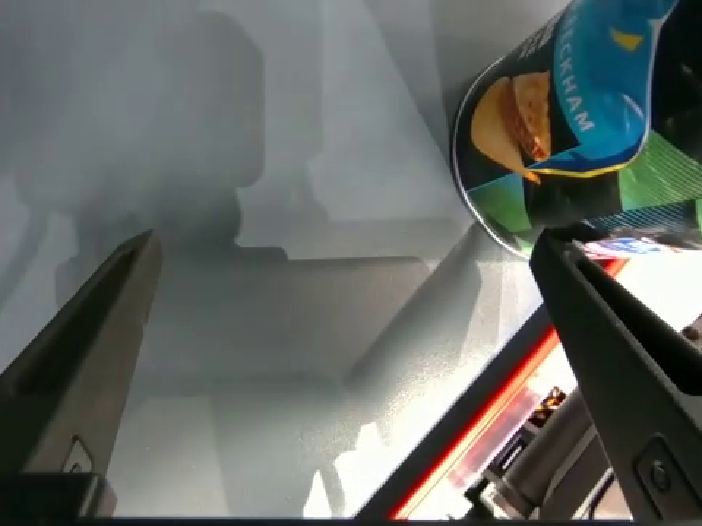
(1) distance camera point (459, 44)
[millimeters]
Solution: 149
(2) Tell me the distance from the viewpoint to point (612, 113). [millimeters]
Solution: 95
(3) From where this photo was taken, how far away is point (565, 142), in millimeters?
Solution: 106
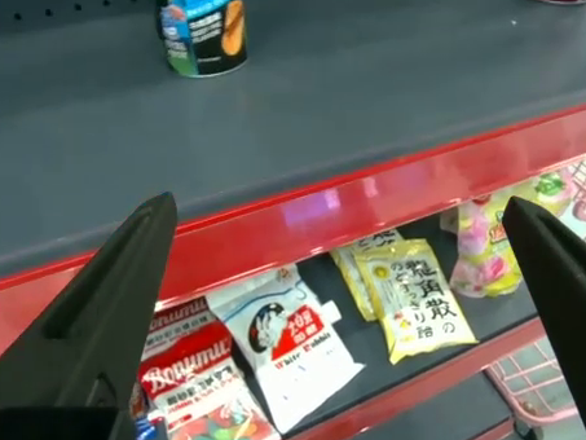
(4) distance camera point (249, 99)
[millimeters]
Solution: 293
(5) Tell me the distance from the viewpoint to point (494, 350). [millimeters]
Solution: 618
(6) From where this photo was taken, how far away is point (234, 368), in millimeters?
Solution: 538
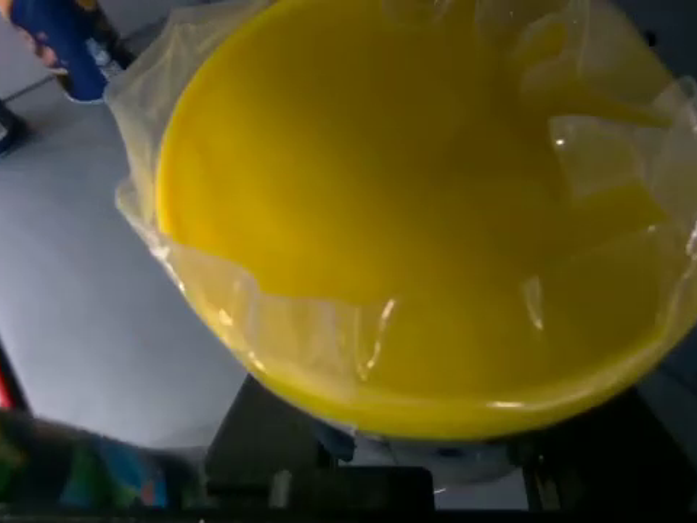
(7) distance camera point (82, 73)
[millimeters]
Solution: 385
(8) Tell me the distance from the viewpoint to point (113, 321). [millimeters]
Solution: 309
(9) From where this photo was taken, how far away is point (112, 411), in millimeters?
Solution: 279
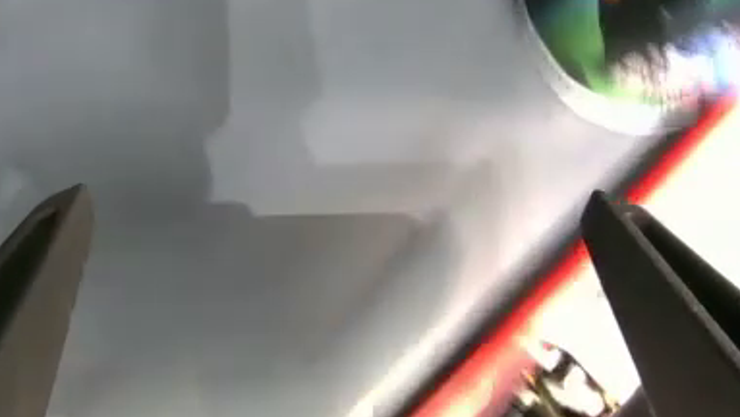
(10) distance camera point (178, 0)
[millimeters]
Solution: 158
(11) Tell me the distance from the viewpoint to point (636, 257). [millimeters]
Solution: 113
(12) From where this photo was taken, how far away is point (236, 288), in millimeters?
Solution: 152
